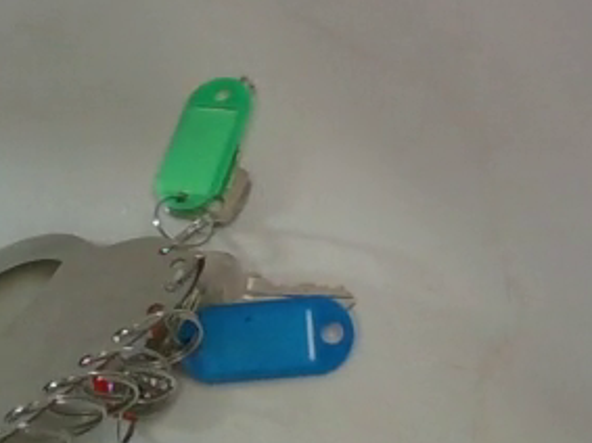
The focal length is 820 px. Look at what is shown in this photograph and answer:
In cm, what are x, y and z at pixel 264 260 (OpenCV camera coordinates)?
(-0.9, 1.1, 24.1)

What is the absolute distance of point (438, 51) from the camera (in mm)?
266

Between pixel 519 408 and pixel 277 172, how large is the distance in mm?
99

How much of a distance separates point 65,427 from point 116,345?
2.3 centimetres

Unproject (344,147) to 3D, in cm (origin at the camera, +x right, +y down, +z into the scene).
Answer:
(1.5, -2.3, 25.4)

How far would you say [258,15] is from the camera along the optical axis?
0.28 m

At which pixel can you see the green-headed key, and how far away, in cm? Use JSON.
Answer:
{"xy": [201, 145], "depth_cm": 25.6}

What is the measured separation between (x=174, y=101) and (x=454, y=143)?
0.301 ft

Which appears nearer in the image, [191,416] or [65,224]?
[191,416]

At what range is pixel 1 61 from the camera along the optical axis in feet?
0.94

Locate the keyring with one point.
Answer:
[191,230]

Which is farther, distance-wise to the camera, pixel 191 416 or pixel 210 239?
pixel 210 239

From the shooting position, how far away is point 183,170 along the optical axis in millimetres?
252

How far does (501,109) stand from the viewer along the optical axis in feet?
0.83

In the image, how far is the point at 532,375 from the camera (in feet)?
0.71

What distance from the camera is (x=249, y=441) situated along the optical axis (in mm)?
218

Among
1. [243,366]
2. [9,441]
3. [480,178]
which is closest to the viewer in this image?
[9,441]

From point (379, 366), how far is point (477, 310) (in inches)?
1.24

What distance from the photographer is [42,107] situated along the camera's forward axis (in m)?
0.28
